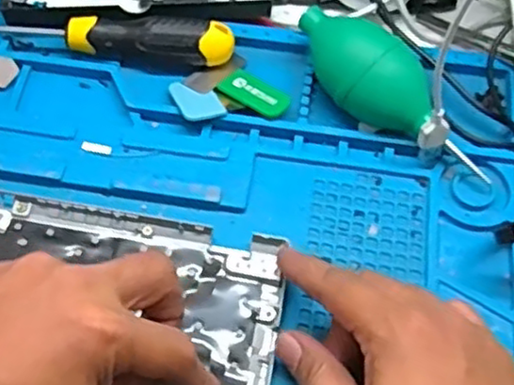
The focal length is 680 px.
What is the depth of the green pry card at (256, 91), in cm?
42.8
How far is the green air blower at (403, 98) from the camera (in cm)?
40.2
